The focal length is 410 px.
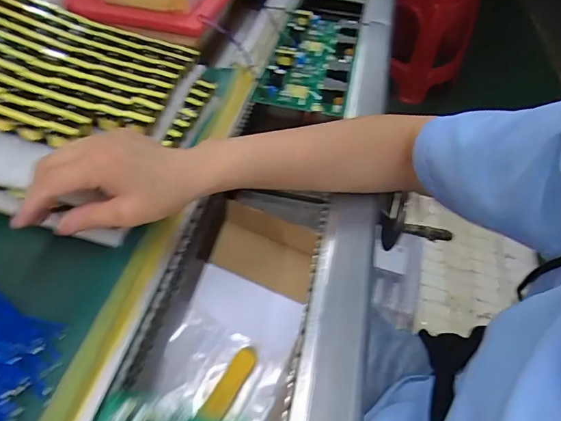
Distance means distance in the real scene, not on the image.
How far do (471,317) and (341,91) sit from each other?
597 millimetres

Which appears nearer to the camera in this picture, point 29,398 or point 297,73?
point 29,398

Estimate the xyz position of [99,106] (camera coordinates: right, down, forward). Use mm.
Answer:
(-162, -93, 368)

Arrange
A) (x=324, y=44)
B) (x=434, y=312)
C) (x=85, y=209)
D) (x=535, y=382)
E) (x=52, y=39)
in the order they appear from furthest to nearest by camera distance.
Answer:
(x=434, y=312) > (x=324, y=44) > (x=52, y=39) > (x=85, y=209) > (x=535, y=382)

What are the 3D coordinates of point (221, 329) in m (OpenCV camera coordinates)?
(-0.061, 0.122, 0.421)

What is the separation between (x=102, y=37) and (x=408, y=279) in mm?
691

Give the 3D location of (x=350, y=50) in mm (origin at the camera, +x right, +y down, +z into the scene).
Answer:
(104, -237, 606)

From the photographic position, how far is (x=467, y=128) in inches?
13.17

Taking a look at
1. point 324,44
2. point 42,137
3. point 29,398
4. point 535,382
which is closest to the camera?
point 535,382

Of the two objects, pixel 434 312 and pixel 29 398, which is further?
pixel 434 312

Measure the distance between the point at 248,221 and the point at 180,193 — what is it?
19.5 cm

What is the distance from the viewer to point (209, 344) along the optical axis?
411 mm

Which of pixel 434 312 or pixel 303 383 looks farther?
pixel 434 312

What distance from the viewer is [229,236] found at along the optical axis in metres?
0.499

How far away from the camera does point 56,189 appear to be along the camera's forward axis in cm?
28.0

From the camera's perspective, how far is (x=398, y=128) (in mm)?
386

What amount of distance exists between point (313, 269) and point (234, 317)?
0.390 ft

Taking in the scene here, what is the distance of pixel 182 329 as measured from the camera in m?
0.413

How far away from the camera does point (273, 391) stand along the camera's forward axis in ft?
1.259

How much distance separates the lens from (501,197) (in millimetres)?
282

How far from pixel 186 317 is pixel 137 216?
0.158 metres

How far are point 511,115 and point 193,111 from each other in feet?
0.981

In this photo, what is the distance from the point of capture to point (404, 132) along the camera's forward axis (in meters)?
0.385
